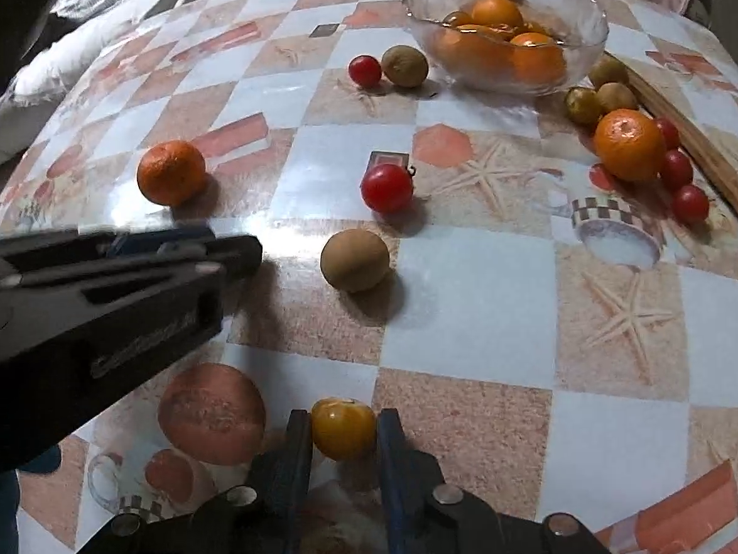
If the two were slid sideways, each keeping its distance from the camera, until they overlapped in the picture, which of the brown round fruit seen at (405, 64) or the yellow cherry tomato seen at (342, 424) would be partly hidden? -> the brown round fruit
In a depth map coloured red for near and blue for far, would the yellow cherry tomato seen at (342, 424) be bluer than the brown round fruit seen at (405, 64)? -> no
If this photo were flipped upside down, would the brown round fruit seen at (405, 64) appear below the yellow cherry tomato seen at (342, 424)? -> yes
